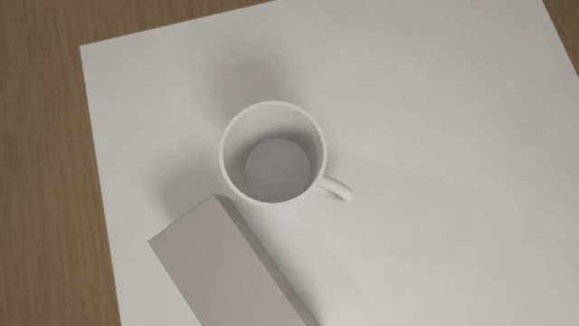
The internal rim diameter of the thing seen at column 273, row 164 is 7 cm.
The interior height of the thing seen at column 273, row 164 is 9 cm.
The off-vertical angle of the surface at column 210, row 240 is 90°.
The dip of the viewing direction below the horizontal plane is 80°.
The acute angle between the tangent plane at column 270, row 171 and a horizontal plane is 0°.
